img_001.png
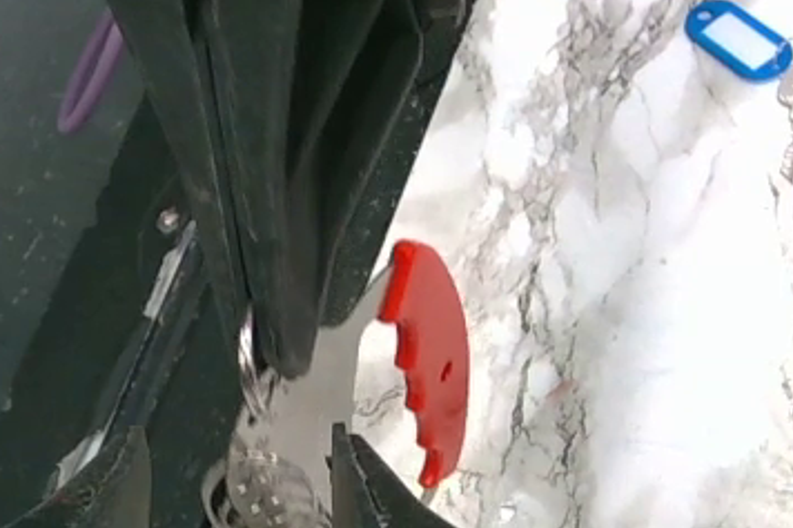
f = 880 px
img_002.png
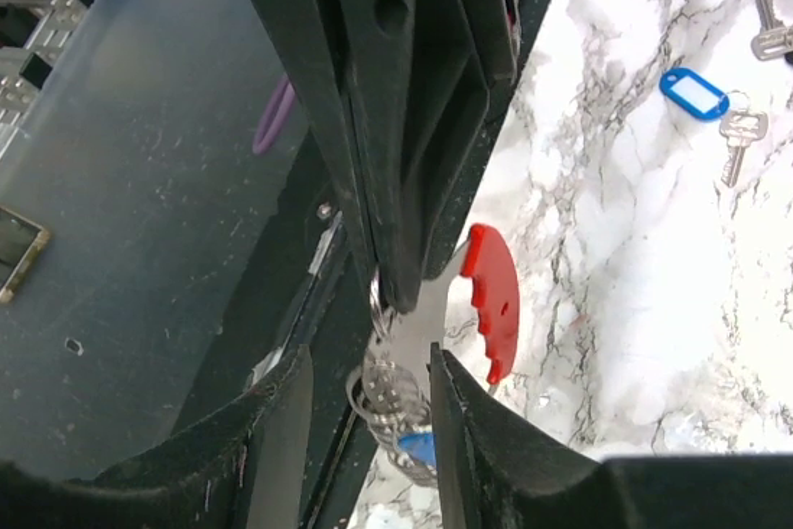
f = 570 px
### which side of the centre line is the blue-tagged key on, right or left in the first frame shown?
right

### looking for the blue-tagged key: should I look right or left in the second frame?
right

